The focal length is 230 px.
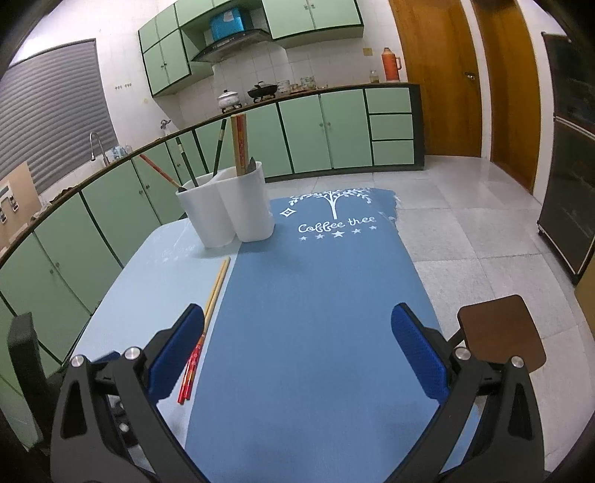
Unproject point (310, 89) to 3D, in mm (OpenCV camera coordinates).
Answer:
(106, -1312, 1626)

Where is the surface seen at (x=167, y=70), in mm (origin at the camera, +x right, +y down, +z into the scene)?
(-1395, -1861, 1603)

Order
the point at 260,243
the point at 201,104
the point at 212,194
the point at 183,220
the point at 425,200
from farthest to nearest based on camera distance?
the point at 201,104, the point at 425,200, the point at 183,220, the point at 260,243, the point at 212,194

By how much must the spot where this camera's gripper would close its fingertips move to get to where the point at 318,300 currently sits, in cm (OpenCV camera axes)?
(2.3, 3.1, 13.4)

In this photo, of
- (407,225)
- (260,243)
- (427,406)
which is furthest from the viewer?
(407,225)

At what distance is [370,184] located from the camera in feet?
5.48

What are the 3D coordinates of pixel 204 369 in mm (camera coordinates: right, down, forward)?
(-103, 139, 209)

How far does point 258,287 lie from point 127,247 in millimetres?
1543

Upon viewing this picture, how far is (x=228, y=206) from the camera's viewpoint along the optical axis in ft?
1.16

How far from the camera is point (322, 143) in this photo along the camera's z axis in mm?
1815

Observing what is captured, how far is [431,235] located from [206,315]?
3.755 ft

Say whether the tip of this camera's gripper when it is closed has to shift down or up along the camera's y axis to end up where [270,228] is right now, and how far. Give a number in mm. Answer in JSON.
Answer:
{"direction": "up", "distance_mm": 62}

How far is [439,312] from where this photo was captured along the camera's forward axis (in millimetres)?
710

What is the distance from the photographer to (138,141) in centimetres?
178.6

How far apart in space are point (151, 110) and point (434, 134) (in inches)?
123.95

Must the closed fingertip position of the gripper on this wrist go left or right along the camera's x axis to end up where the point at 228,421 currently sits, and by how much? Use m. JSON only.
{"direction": "left", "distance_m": 0.066}

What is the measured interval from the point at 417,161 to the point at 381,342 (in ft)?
6.35

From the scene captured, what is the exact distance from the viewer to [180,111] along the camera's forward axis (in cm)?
230.8

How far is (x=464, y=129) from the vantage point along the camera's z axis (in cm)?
175.1

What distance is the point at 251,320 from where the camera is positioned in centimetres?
25.7

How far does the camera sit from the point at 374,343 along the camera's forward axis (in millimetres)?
202

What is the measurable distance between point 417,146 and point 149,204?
7.293 feet

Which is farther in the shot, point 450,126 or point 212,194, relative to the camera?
point 450,126

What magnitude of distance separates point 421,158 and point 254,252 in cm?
187.1

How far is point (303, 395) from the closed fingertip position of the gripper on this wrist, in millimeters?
110

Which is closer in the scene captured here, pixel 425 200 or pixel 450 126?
pixel 425 200

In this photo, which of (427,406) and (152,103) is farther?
(152,103)
